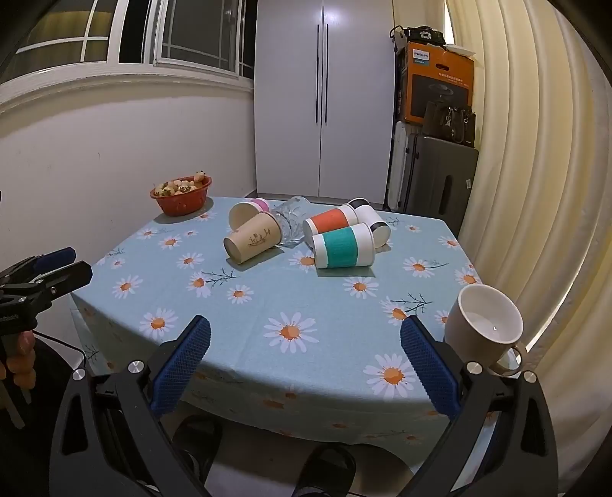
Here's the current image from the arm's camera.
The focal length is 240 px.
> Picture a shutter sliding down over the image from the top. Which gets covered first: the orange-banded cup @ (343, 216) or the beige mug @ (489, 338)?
the orange-banded cup
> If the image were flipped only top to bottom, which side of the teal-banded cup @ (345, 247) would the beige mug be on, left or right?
right
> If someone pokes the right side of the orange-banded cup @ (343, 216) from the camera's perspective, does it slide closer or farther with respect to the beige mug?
farther
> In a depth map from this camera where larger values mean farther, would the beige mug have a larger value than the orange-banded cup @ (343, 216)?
no
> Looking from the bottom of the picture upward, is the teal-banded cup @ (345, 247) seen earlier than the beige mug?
no
